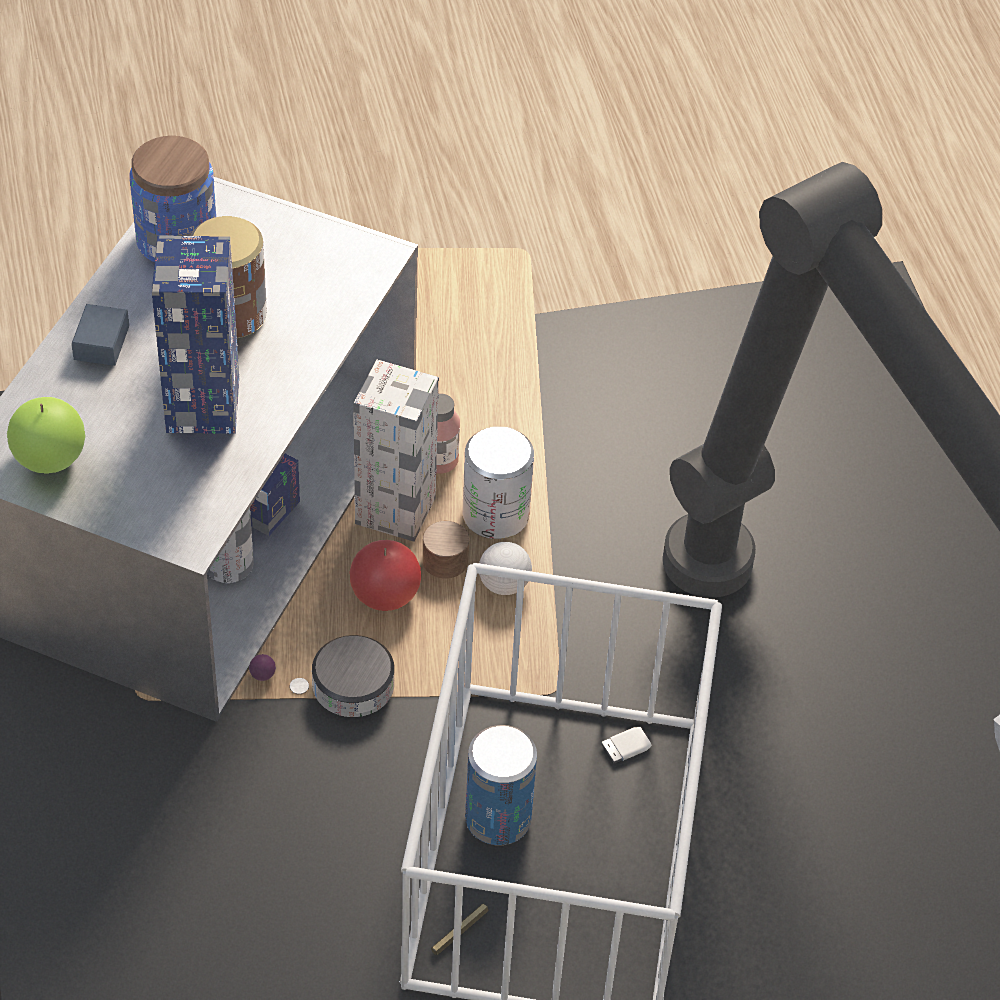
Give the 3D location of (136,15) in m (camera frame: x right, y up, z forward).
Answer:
(-0.672, 0.895, 4.541)

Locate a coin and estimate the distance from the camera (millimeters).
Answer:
[299, 686], 2541 millimeters

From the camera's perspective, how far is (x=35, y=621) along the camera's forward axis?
2.514 meters

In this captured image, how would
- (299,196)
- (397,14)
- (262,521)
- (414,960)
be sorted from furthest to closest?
1. (397,14)
2. (299,196)
3. (262,521)
4. (414,960)

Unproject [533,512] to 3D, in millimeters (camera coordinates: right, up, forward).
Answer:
(37, -14, 2703)

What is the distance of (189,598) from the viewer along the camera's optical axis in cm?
236.2

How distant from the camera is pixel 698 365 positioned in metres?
2.853

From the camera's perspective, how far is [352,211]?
423.4 centimetres

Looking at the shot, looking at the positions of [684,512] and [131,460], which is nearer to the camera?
[131,460]

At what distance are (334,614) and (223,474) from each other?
0.877 feet

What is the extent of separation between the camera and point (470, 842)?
7.984ft

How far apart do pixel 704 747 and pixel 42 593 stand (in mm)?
689

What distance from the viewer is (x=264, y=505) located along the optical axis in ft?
8.602

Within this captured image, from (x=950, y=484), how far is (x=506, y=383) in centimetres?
51.5

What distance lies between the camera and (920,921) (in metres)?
2.396

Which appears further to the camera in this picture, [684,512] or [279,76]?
[279,76]

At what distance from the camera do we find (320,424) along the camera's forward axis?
2765mm

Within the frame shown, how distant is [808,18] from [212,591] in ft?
7.884
